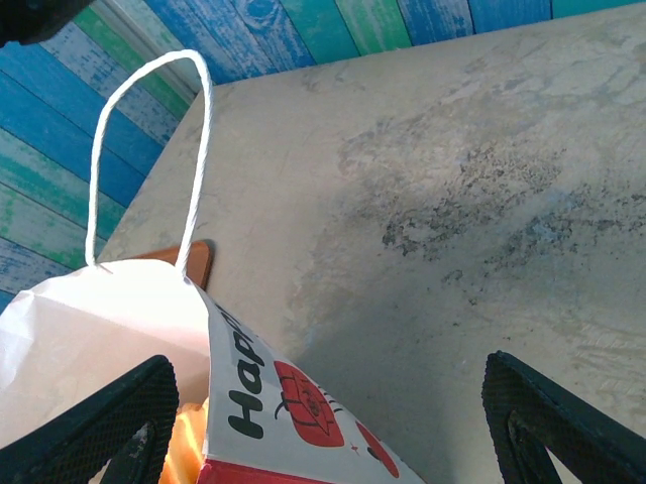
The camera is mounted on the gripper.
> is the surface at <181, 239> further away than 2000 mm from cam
No.
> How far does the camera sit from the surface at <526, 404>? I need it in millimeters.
Roughly 79 mm.
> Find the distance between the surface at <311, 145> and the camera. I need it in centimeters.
Roughly 58.9 cm.
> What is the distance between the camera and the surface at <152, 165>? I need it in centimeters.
Roughly 89.0 cm.
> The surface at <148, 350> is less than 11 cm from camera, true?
No.
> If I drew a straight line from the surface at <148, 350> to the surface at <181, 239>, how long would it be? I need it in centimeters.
Roughly 42.0 cm.
